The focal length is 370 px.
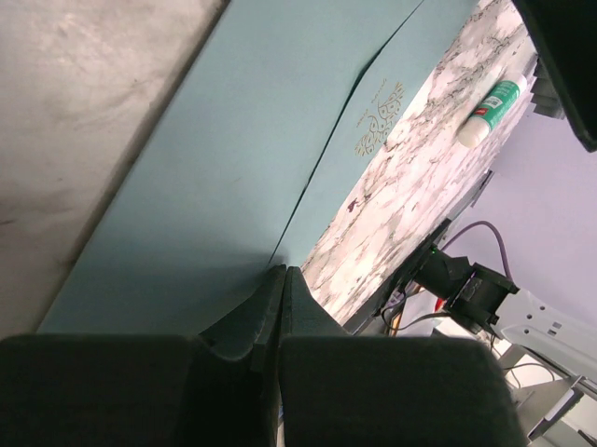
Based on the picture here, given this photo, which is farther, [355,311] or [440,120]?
[355,311]

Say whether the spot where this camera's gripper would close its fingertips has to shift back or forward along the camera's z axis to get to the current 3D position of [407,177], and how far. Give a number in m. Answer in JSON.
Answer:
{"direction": "forward", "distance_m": 0.087}

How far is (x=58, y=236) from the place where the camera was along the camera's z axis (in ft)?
0.209

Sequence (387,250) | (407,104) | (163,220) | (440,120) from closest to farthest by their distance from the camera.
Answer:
(163,220)
(407,104)
(440,120)
(387,250)

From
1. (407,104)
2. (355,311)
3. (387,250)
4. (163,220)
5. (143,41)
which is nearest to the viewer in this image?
(143,41)

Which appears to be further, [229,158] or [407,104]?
[407,104]

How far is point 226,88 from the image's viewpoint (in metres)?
0.073

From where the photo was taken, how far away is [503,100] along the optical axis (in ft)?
0.915

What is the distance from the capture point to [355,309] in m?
0.391

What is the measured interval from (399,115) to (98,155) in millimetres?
127

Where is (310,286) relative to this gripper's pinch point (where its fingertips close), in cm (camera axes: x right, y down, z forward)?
(1.1, 1.4, 5.5)

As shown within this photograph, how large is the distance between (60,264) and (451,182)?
41.0 centimetres

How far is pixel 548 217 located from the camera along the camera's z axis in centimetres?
70.7

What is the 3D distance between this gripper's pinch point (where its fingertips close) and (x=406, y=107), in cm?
8.8

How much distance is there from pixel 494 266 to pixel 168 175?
89.1cm

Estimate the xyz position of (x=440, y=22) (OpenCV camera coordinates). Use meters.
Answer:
(0.052, -0.077, 0.136)

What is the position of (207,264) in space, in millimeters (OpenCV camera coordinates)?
(-27, 11, 106)

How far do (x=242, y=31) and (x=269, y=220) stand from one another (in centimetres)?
6.2

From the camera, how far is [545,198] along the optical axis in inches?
27.35

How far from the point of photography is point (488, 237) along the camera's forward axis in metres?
0.803

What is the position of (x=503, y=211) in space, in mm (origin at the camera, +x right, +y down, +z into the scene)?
(421, -34, 760)

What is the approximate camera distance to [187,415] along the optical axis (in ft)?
0.116

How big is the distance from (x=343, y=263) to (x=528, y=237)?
0.678 metres

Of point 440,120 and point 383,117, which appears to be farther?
point 440,120

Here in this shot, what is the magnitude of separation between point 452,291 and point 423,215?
19.4 centimetres

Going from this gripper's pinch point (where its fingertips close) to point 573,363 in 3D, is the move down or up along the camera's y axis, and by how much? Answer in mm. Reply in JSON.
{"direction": "down", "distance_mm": 132}

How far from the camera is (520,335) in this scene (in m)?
0.444
